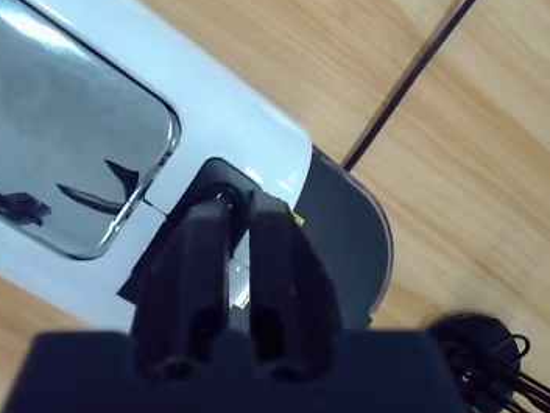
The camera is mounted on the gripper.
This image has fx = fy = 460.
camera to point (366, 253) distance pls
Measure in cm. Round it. 20
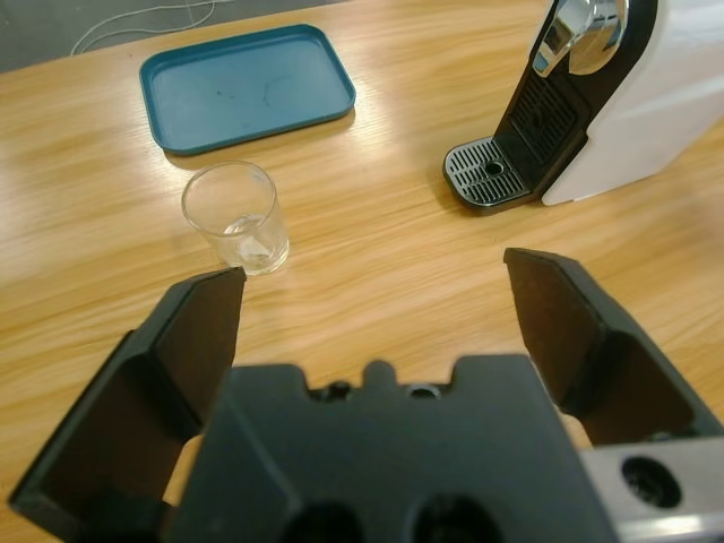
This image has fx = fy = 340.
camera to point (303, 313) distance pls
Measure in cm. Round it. 32
